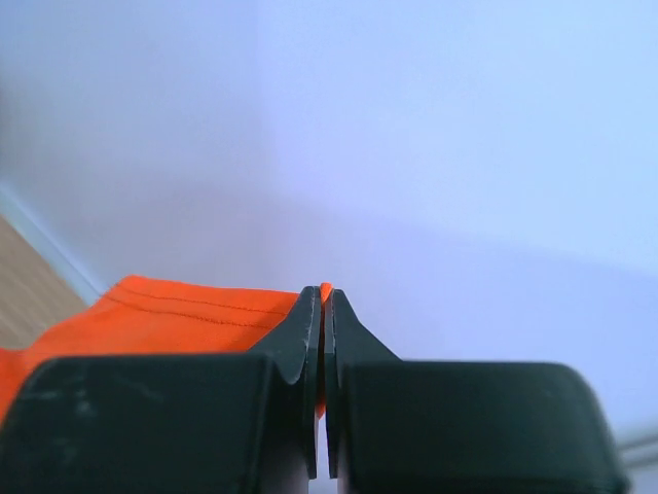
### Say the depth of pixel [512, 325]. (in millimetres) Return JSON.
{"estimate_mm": 522}

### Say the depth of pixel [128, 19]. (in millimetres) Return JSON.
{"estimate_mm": 498}

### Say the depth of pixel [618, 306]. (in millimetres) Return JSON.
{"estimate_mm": 477}

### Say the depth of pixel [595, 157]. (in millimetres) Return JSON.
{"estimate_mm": 427}

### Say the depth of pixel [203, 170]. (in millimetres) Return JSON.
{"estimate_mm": 553}

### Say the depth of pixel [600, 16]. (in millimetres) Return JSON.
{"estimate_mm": 381}

